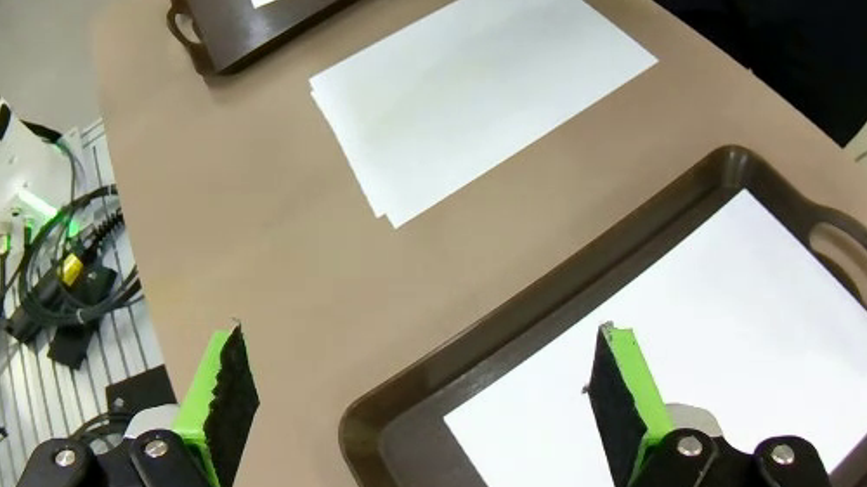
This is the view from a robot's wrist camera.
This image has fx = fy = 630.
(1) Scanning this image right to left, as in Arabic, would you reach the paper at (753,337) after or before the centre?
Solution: Before
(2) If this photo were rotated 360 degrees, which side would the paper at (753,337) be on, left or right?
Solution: Right
